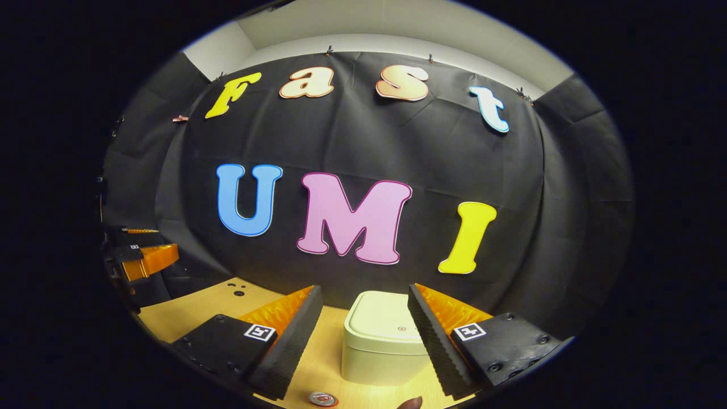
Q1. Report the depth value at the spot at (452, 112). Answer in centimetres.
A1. 49.8

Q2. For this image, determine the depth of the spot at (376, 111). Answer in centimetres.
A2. 53.5

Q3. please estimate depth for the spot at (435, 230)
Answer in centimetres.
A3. 55.8

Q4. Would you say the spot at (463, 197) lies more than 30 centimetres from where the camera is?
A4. Yes

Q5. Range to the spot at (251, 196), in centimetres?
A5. 59.8

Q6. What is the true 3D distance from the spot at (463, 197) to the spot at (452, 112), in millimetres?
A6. 339

